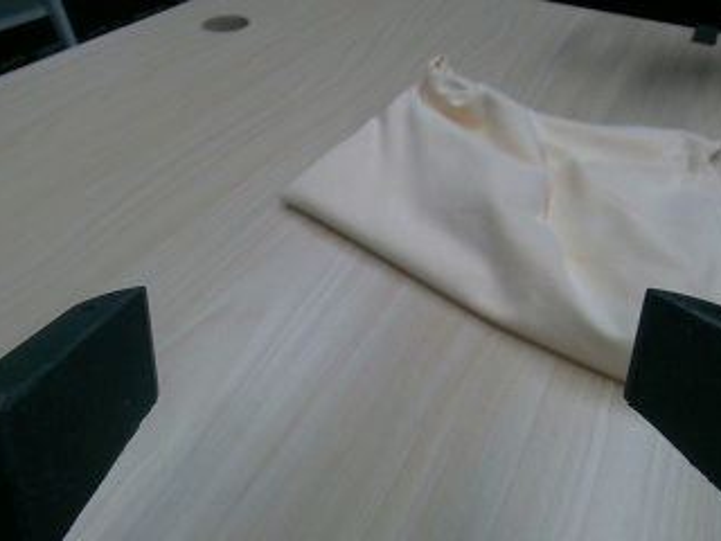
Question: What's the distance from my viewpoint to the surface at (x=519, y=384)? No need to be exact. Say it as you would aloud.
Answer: Two hundred fifteen millimetres.

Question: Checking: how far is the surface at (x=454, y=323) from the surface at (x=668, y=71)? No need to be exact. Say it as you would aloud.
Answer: Three hundred sixty-two millimetres.

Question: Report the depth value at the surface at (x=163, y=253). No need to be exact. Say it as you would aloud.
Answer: Two hundred sixty-eight millimetres.

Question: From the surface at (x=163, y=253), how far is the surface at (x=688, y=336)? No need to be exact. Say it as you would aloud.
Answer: Two hundred fifty-two millimetres.

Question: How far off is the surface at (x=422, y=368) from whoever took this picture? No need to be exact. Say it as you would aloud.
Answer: Two hundred twenty millimetres.

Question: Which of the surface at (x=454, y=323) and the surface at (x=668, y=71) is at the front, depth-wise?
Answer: The surface at (x=454, y=323).

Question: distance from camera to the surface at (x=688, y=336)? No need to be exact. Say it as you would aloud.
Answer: Seventy-one millimetres.

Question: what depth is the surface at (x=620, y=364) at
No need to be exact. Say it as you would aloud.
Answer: Two hundred nine millimetres.

